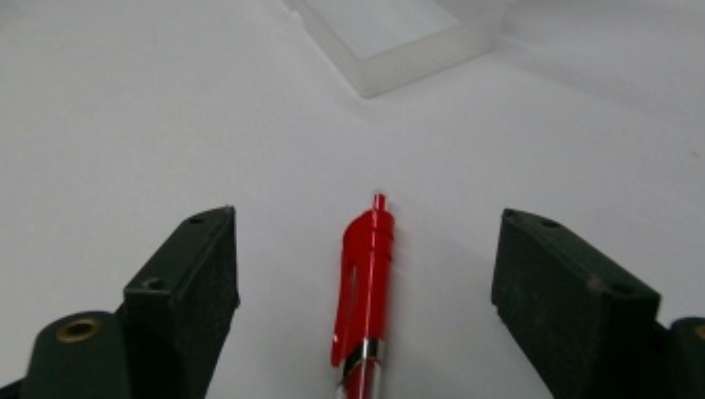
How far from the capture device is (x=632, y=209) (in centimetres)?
15.2

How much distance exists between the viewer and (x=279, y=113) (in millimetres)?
200

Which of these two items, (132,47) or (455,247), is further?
(132,47)

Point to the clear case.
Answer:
(402, 11)

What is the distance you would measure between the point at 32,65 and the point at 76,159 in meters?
0.102

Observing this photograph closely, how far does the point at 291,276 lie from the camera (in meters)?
0.147

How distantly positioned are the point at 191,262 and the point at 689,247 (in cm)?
14.4

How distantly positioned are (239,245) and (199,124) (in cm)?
7.3

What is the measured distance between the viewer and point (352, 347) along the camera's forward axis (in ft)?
0.401

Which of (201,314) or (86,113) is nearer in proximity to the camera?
(201,314)

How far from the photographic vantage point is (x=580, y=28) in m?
0.218

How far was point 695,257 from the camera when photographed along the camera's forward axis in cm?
14.0

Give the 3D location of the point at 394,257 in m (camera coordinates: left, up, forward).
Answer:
(-0.013, -0.019, 0.149)

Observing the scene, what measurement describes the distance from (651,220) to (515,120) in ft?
0.195

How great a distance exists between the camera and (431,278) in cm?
14.3

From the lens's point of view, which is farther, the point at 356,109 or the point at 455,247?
the point at 356,109

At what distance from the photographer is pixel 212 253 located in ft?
0.262

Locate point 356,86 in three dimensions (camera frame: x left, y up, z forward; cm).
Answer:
(-0.1, 4.9, 20.1)
